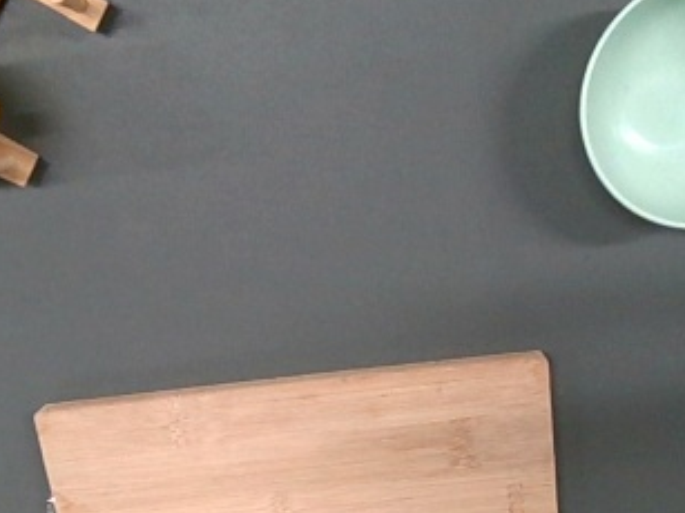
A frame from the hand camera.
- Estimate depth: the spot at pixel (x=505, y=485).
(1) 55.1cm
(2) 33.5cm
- 1
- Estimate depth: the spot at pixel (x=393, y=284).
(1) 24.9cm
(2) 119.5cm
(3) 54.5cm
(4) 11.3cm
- 3
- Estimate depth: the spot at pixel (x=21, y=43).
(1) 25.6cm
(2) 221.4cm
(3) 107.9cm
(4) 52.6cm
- 4
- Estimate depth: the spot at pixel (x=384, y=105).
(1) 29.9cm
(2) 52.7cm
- 2
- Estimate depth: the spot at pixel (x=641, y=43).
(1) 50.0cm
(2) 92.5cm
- 1
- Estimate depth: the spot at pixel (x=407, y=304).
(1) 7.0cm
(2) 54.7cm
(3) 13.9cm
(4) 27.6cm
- 2
